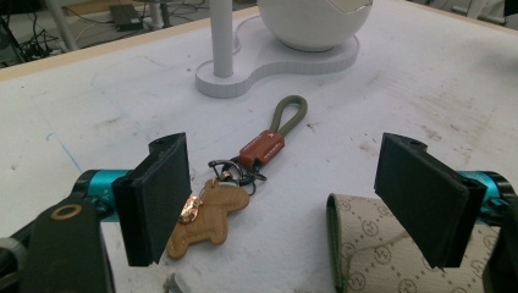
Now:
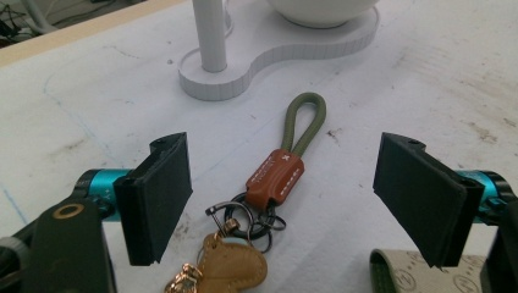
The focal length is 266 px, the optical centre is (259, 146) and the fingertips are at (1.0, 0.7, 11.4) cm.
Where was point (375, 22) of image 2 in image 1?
[356, 49]
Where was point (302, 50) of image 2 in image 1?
[293, 66]
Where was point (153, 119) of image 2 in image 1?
[173, 107]
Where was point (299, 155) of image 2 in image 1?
[282, 135]
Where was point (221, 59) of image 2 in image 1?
[229, 68]
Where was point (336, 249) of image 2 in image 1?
[303, 199]
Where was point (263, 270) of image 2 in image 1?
[246, 201]
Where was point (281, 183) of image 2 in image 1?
[266, 150]
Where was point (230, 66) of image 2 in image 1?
[235, 74]
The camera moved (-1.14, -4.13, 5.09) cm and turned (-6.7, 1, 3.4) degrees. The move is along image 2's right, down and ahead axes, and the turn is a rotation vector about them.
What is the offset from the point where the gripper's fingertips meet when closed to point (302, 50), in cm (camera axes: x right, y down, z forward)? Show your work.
Match in image 1: (293, 66)
Lens distortion: small
Without the rotation = (293, 66) rotated by (6.7, -1, -3.4) degrees = (284, 29)
Parallax in y = 29 - 50 = -21 px
Pixels from centre = 29 - 146 = -117 px
Depth = (focal length * move down - pixels from centre * move ahead) / parallax = (266 * (-4.13) - (-117) * 5.09) / (-21) = (-1098.58 - (-595.53)) / (-21) = -503.05 / (-21) = 24.0 cm
Right of the camera = (x - centre x) * depth / focal length = (302 - 259) * 24.0 / 266 = 3.9 cm
Down from the camera = (y - centre y) * depth / focal length = (50 - 146) * 24.0 / 266 = -8.7 cm
Offset = (right, down, depth) - fingertips = (3.9, -8.7, 24.0) - (1.0, 0.7, 11.4) = (2.9, -9.4, 12.6) cm
Is that point where the fingertips would close? no
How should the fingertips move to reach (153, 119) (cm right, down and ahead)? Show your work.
Match in image 1: (173, 107)
Lens distortion: small
Without the rotation = (173, 107) rotated by (6.7, -1, -3.4) degrees = (163, 80)
Parallax in y = 80 - 119 = -39 px
Pixels from centre = 80 - 146 = -66 px
Depth = (focal length * move down - pixels from centre * move ahead) / parallax = (266 * (-4.13) - (-66) * 5.09) / (-39) = (-1098.58 - (-335.94)) / (-39) = -762.64 / (-39) = 19.6 cm
Right of the camera = (x - centre x) * depth / focal length = (153 - 259) * 19.6 / 266 = -7.8 cm
Down from the camera = (y - centre y) * depth / focal length = (119 - 146) * 19.6 / 266 = -2.0 cm
Offset = (right, down, depth) - fingertips = (-7.8, -2.0, 19.6) - (1.0, 0.7, 11.4) = (-8.8, -2.7, 8.2) cm
Is that point where the fingertips would close? no
